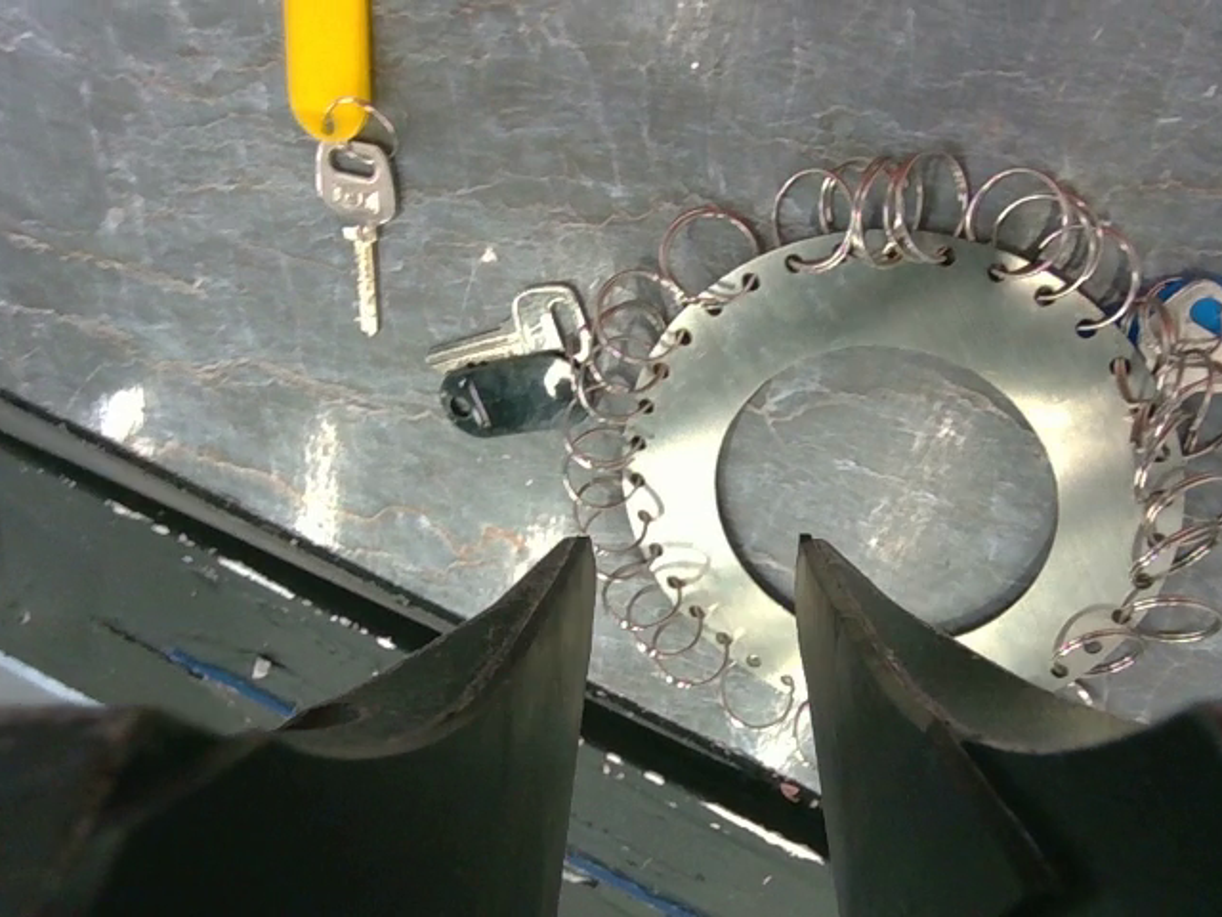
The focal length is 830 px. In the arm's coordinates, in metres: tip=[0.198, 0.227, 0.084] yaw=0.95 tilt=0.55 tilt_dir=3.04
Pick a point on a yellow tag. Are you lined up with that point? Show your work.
Yellow tag: at (335, 75)
Where the gripper would land: (778, 419)
Gap right in the image ≈ -0.111 m
Gap up in the image ≈ 0.083 m
Image right, in the arm's axes = (cos(yaw), sin(yaw)) = (cos(0.95), sin(0.95)) = (0.582, 0.813)
Image up, in the arm's axes = (-sin(yaw), cos(yaw)) = (-0.813, 0.582)
Move = gap right * image right + gap up * image up = -0.111 * (0.582, 0.813) + 0.083 * (-0.813, 0.582) = (-0.132, -0.042) m
New position = tip + move = (0.198, 0.227) + (-0.132, -0.042) = (0.066, 0.185) m
Distance to move = sqrt((-0.132)^2 + (-0.042)^2) = 0.139 m
Lined up (within 0.02 m)? 0.139 >= 0.02, so no
